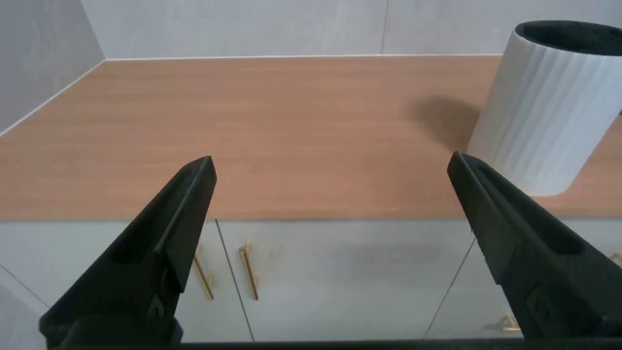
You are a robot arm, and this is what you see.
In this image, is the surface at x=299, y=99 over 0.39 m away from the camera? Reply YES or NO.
YES.

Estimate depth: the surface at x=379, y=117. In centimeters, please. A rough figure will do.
65 cm.

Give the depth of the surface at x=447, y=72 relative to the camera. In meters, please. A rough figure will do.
0.84 m.

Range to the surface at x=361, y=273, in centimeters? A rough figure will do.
57 cm.

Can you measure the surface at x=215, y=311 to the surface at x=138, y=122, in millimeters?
420 mm.

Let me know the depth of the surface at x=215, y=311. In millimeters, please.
665 mm.

